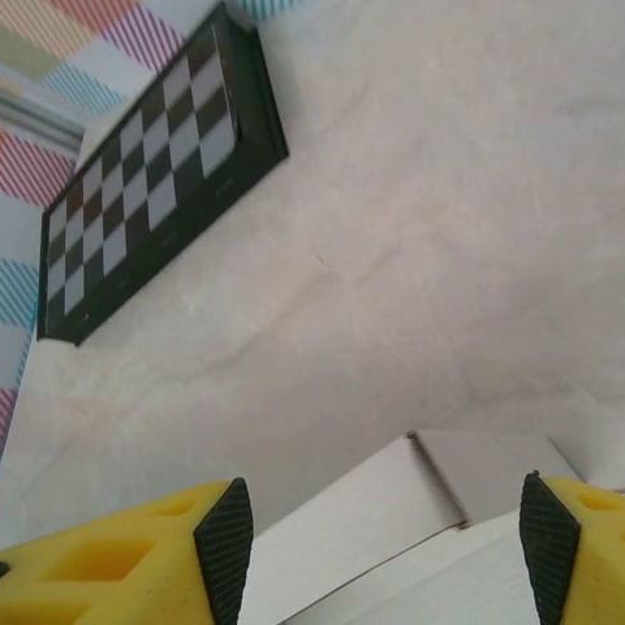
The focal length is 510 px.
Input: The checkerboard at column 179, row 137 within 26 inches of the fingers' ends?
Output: Yes.
